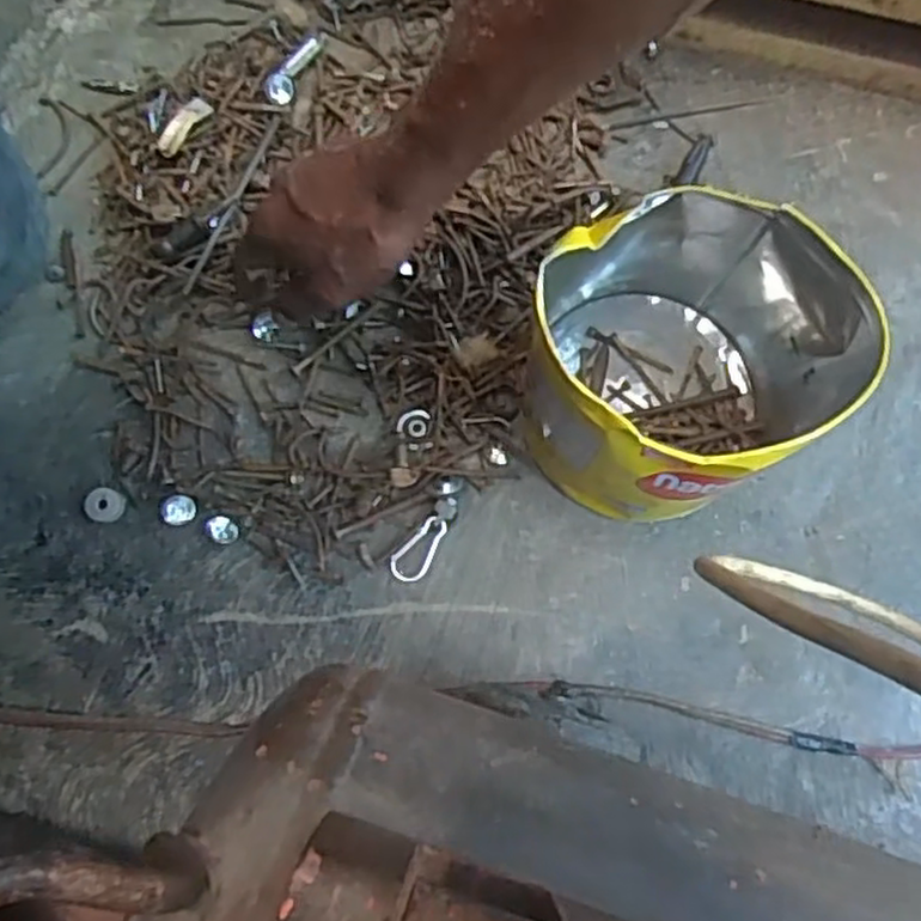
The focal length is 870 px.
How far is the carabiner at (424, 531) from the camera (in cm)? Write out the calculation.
Opposite edges: (447, 523), (393, 578)
Actual size ≈ 4.8 cm
Apparent size = √((447 - 393)² + (578 - 523)²) = 77 px
Distance from the camera = focal length × actual size / apparent size = 870 × 4.8 / 77 = 54.2 cm
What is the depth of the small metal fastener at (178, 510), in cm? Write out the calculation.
Opposite edges: (159, 510), (197, 510)
Actual size ≈ 2.3 cm
Apparent size = 197 - 159 = 38 px
Distance from the camera = focal length × actual size / apparent size = 870 × 2.3 / 38 = 52.7 cm
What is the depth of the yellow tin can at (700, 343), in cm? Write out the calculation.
Opposite edges: (528, 352), (889, 352)
Actual size ≈ 20.2 cm
Apparent size = 889 - 528 = 361 px
Distance from the camera = focal length × actual size / apparent size = 870 × 20.2 / 361 = 48.7 cm
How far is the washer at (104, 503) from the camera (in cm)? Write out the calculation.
Opposite edges: (82, 505), (126, 505)
Actual size ≈ 2.7 cm
Apparent size = 126 - 82 = 44 px
Distance from the camera = focal length × actual size / apparent size = 870 × 2.7 / 44 = 53.4 cm
